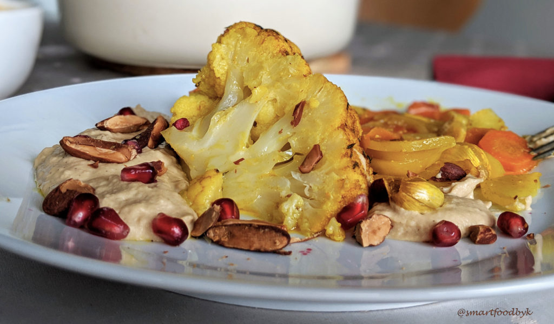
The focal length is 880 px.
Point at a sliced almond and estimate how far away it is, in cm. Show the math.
Pixel: (249, 235)
Edges: (206, 231), (289, 238)
Size in the image = √((289 - 206)² + (238 - 231)²) = 83 px
True size ≈ 2.4 cm
Distance = focal length · true size / size in the image = 880 · 2.4 / 83 = 25.4 cm
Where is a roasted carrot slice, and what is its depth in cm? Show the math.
Pixel: (508, 151)
Edges: (485, 134), (532, 168)
Size in the image = √((532 - 485)² + (168 - 134)²) = 58 px
True size ≈ 2.2 cm
Distance = focal length · true size / size in the image = 880 · 2.2 / 58 = 33.4 cm
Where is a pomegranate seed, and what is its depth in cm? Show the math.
Pixel: (107, 224)
Edges: (90, 216), (129, 233)
Size in the image = √((129 - 90)² + (233 - 216)²) = 43 px
True size ≈ 1.2 cm
Distance = focal length · true size / size in the image = 880 · 1.2 / 43 = 24.6 cm
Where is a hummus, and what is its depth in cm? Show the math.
Pixel: (118, 190)
Edges: (37, 157), (195, 213)
Size in the image = √((195 - 37)² + (213 - 157)²) = 168 px
True size ≈ 5.1 cm
Distance = focal length · true size / size in the image = 880 · 5.1 / 168 = 26.7 cm
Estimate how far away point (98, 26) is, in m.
0.41
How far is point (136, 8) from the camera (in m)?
0.39
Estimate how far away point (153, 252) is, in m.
0.24
